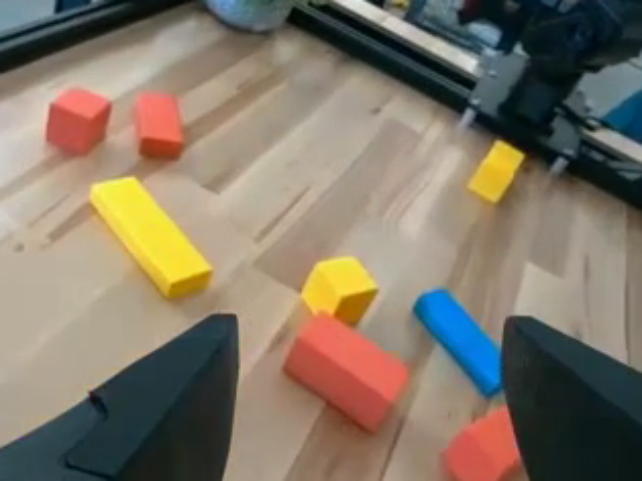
Question: If the camera were centred on the red-orange block at 339,361 and should pan to centre the blue block at 455,331, which pan direction would be an error, left or right?
Answer: left

Question: Which side of the blue block at 455,331, left or right, should a spoon go if it must sit between the blue block at 455,331 and the red-orange block at 339,361 in the picture?
Answer: left

